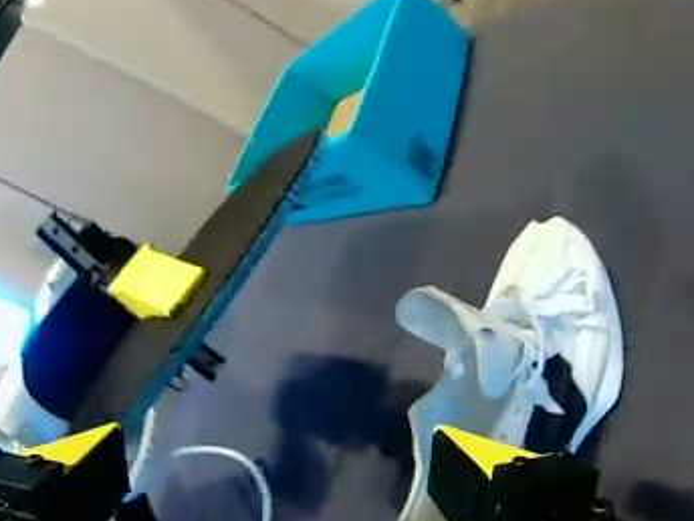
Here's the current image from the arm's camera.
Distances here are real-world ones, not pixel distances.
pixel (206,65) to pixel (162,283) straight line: 193.7cm.
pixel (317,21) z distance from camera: 212.9cm.
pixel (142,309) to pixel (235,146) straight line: 180.8cm.
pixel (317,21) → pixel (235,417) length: 219.0cm.
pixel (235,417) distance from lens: 63.4cm.
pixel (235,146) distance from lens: 183.0cm.
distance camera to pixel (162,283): 14.9cm.
